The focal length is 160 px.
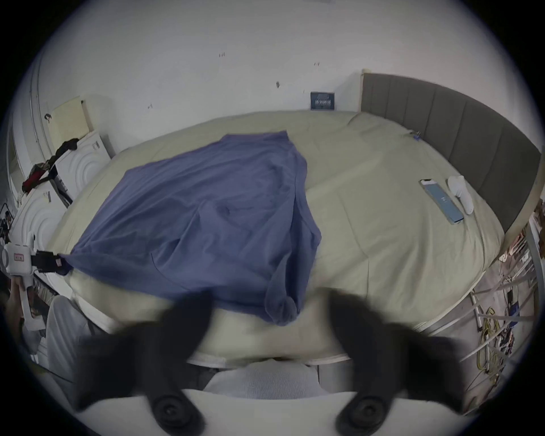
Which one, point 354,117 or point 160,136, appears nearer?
point 354,117

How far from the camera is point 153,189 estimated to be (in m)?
0.33

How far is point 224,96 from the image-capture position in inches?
33.86

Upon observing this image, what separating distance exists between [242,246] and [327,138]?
39.9 cm

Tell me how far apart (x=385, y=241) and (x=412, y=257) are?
5.2 centimetres

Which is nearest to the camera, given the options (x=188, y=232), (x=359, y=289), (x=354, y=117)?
(x=359, y=289)

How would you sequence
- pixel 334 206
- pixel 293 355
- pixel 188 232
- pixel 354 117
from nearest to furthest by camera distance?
pixel 293 355 < pixel 188 232 < pixel 334 206 < pixel 354 117

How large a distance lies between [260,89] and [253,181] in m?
0.95

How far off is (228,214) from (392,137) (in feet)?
1.88

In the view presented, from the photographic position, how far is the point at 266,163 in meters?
0.34

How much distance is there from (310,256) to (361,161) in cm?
29.2

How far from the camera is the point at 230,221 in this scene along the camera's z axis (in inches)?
9.44

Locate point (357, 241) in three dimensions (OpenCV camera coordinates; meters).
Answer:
(0.120, 0.032, 0.208)

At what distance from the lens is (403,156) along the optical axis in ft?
1.11

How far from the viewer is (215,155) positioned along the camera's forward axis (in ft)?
1.31

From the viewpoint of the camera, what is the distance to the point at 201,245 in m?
0.21

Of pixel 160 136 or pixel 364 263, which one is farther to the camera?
pixel 160 136

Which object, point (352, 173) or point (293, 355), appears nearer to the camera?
point (293, 355)

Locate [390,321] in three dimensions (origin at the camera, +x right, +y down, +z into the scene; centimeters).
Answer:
(14.0, 12.2, 13.1)

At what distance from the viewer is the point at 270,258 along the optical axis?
0.19m

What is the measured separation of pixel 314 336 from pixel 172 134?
105.1cm

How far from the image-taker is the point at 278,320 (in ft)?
0.42

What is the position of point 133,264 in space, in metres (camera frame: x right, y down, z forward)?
(-0.227, 0.076, 0.192)
